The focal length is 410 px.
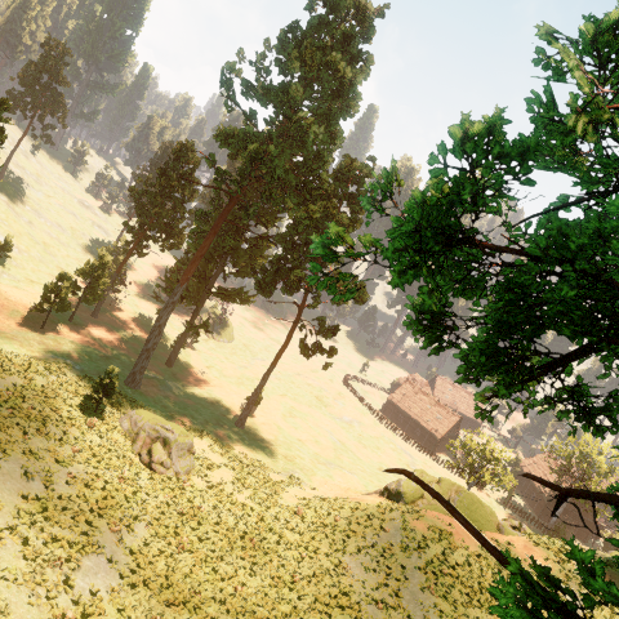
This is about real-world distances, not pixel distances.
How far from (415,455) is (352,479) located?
25.9 metres

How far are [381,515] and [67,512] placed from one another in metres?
18.8

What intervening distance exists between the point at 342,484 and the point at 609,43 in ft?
141

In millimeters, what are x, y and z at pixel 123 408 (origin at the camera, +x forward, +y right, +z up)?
(33269, -14711, -7598)

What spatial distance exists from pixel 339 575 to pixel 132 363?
31.8 metres

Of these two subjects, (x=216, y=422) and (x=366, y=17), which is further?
(x=216, y=422)

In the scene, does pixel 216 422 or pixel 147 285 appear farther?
pixel 147 285

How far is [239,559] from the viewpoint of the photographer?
22.8 m

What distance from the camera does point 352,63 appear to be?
35.1 metres

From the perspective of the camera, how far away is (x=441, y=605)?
73.5 ft

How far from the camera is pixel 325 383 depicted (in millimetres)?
74949

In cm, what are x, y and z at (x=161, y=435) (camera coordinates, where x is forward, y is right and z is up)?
(2895, -1008, -841)

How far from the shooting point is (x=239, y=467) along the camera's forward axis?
1332 inches

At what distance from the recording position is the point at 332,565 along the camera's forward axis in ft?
78.0

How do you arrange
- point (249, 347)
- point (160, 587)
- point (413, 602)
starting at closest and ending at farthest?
point (160, 587) → point (413, 602) → point (249, 347)

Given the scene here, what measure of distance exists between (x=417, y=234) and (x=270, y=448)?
135 ft

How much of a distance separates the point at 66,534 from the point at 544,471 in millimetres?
80906

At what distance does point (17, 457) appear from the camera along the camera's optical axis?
19.6 meters

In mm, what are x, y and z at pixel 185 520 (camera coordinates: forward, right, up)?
(23857, -6878, -11472)

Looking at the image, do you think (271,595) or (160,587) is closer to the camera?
(160,587)

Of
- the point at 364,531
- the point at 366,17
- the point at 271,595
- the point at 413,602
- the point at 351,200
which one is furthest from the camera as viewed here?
the point at 351,200

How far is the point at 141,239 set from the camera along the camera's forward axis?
52.3m

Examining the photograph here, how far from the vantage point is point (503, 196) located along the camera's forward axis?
410 centimetres
